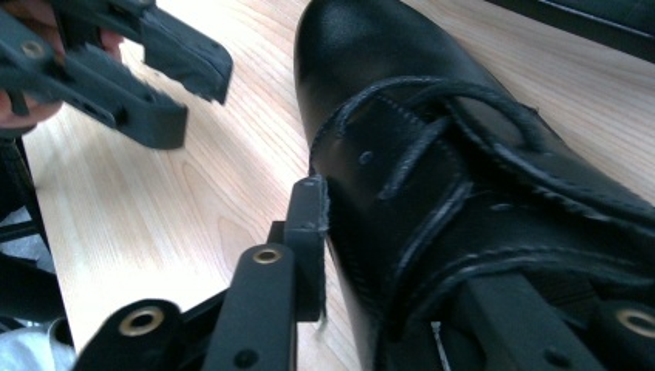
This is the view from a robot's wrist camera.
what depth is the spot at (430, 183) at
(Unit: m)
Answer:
approximately 0.076 m
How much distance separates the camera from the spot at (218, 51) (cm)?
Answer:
approximately 13.2 cm
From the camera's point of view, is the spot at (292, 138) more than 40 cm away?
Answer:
no
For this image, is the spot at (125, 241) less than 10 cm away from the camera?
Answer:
no
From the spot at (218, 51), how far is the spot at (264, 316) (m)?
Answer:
approximately 0.111 m
